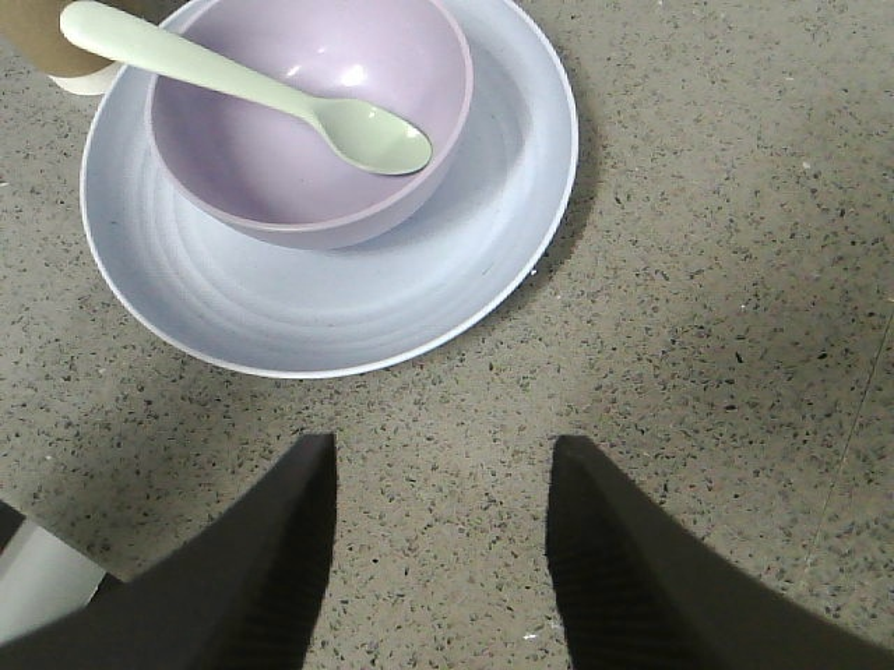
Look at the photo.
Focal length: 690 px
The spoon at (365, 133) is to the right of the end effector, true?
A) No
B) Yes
A)
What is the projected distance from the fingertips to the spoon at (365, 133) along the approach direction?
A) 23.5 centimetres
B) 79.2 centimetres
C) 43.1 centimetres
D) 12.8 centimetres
A)
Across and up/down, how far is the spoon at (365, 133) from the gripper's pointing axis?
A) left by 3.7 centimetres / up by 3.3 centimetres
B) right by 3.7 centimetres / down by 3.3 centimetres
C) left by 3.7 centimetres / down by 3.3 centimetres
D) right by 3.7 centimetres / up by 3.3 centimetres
A)
